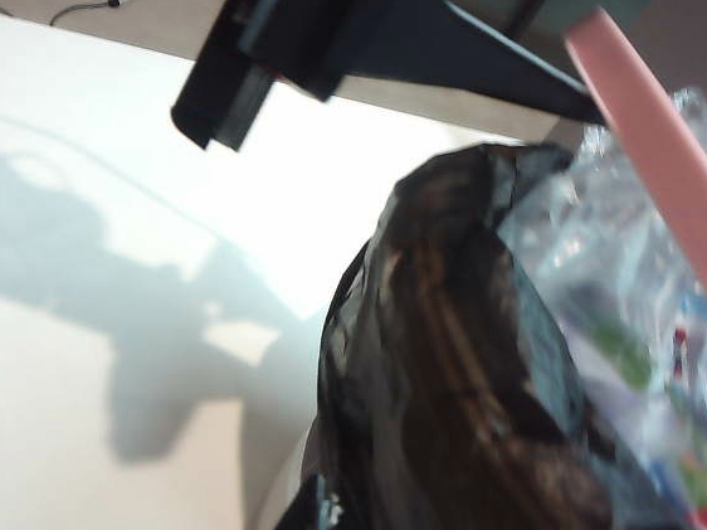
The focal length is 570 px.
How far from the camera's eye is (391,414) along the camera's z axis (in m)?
0.173

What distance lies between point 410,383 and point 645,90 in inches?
3.88

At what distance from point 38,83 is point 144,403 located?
350 mm

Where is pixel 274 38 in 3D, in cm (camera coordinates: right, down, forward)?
(-1.5, -4.2, 10.8)

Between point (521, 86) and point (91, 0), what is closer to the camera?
point (521, 86)

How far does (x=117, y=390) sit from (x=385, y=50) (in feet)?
1.136

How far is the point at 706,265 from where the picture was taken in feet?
0.372

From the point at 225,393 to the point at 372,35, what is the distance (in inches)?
14.00

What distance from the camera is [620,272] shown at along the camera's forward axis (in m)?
0.184

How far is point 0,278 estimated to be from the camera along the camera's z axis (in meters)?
0.411

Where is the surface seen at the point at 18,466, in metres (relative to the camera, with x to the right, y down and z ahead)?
(-0.192, 0.116, 0.337)

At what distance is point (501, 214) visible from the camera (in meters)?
0.184

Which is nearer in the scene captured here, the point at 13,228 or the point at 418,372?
the point at 418,372

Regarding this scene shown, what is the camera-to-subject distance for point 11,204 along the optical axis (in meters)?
0.456

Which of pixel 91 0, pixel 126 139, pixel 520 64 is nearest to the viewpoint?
pixel 520 64

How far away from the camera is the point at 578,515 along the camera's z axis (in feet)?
0.459

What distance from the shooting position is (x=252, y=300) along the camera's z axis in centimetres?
49.1

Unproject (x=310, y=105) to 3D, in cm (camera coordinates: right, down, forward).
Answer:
(-5.6, -20.7, 74.5)

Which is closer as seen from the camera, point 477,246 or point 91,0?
point 477,246

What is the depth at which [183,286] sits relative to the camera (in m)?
0.471

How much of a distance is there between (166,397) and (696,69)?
0.634 meters

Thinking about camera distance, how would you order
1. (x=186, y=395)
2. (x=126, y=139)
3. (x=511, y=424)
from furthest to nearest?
(x=126, y=139) > (x=186, y=395) > (x=511, y=424)

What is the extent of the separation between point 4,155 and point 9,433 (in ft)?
0.819
